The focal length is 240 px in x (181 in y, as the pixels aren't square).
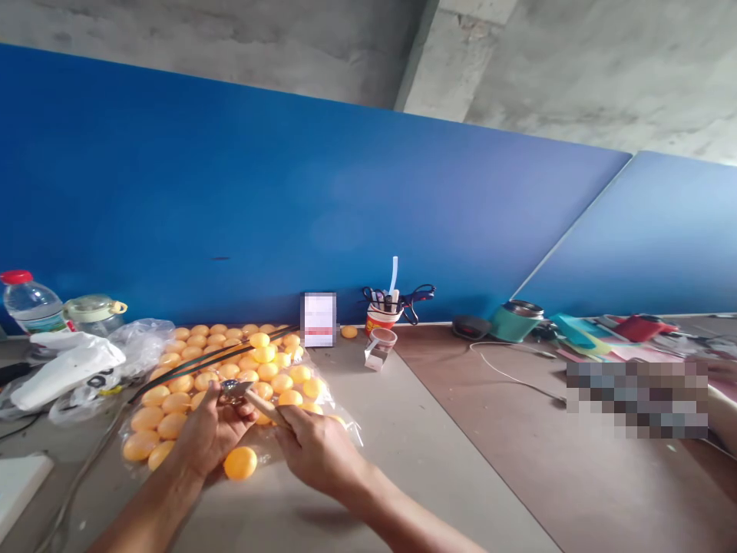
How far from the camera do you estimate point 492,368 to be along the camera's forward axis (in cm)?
65.0

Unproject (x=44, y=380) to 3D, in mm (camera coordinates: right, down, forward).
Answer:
(-482, 213, 249)

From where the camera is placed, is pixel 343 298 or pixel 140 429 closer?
pixel 140 429

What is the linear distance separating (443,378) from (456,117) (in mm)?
2495

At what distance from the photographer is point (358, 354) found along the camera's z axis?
569mm

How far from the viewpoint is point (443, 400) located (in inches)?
20.30

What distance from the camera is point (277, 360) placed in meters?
0.442

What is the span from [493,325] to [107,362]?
884mm

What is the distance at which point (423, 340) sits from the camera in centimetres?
69.6

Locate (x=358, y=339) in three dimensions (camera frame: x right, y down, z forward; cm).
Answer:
(-3.0, 21.0, 62.4)

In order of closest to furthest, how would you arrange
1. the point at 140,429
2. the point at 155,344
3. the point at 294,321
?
the point at 140,429 → the point at 155,344 → the point at 294,321

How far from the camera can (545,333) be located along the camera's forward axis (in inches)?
35.04

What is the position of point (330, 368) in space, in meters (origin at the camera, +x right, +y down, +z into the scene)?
(-0.081, 0.256, 0.507)

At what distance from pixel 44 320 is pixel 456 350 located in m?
0.877

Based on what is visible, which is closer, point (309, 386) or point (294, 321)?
point (309, 386)

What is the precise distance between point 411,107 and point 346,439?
2.521 meters

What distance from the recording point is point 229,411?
12.05 inches

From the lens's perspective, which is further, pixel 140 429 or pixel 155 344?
pixel 155 344

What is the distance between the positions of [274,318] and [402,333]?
1.131ft

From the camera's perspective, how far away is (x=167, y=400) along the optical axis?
30.9 cm

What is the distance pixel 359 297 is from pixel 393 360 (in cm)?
19.9

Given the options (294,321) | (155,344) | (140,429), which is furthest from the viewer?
(294,321)

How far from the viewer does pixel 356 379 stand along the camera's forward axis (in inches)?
19.65
